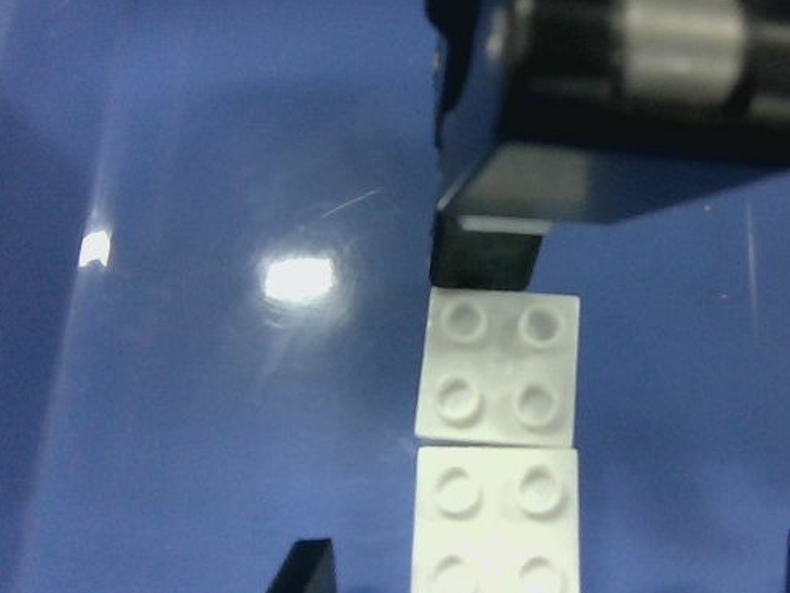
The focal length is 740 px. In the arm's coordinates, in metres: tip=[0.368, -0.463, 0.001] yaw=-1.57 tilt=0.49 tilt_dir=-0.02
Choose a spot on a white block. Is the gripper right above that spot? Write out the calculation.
White block: pixel (496, 544)
Spot straight below the gripper: (556, 552)
Gap right in the picture ≈ -0.013 m
Gap up in the picture ≈ 0.001 m
Picture right, in the arm's axes = (cos(yaw), sin(yaw)) = (cos(-1.57), sin(-1.57)) = (0.001, -1.000)
Picture up, in the arm's axes = (-sin(yaw), cos(yaw)) = (1.000, 0.001)
Move = gap right × picture right + gap up × picture up = -0.013 × (0.001, -1.000) + 0.001 × (1.000, 0.001) = (0.001, 0.013) m
New position = tip + move = (0.368, -0.463) + (0.001, 0.013) = (0.369, -0.450) m
Distance to move = √(0.001² + 0.013²) = 0.013 m
Lined up (within 0.02 m)? 0.013 < 0.02, so yes
